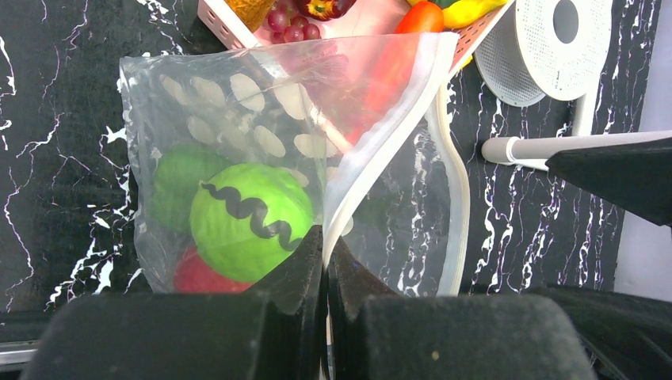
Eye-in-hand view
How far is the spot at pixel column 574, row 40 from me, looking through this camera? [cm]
44.5
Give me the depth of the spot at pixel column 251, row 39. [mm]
251
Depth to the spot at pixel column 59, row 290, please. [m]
0.284
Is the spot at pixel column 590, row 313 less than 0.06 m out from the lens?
No
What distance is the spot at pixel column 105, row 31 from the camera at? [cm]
28.0
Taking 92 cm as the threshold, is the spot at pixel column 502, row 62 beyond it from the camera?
No
